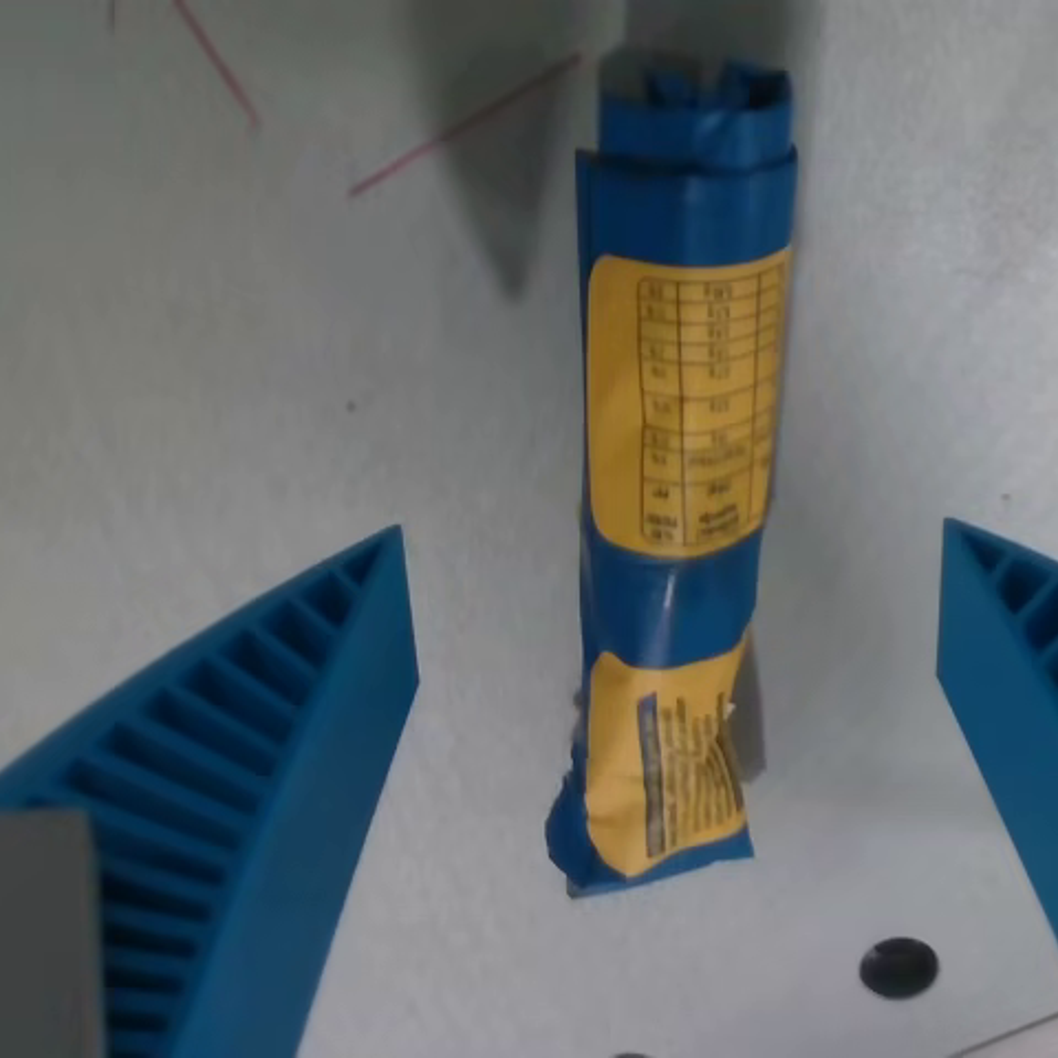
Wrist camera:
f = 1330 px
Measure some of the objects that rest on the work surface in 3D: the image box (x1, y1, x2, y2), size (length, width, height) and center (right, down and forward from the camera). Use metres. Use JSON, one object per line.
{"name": "blue and yellow wrapper", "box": [547, 64, 796, 893], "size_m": [0.148, 0.037, 0.037], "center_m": [0.023, -0.003, 0.234]}

